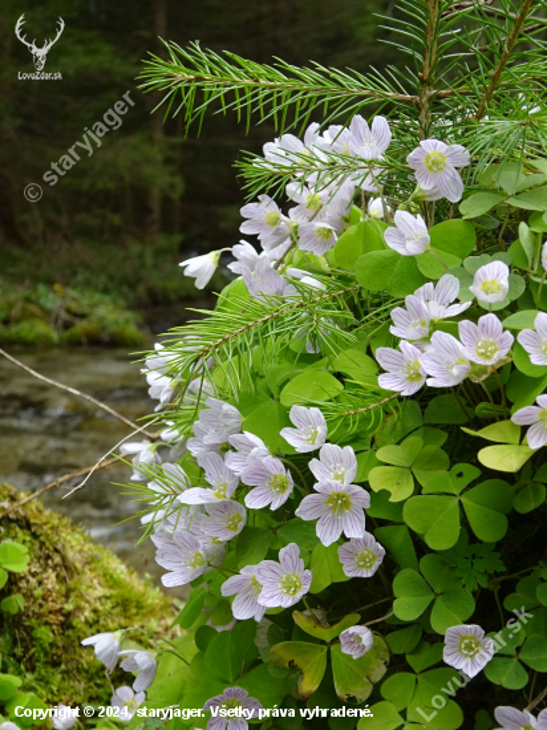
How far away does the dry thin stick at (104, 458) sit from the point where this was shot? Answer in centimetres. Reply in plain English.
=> The camera is 34.2 centimetres from the dry thin stick at (104, 458).
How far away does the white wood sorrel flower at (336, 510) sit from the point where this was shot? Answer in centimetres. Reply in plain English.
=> The camera is 26.3 centimetres from the white wood sorrel flower at (336, 510).
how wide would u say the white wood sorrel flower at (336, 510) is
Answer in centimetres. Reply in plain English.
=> I'd estimate 2.1 centimetres.
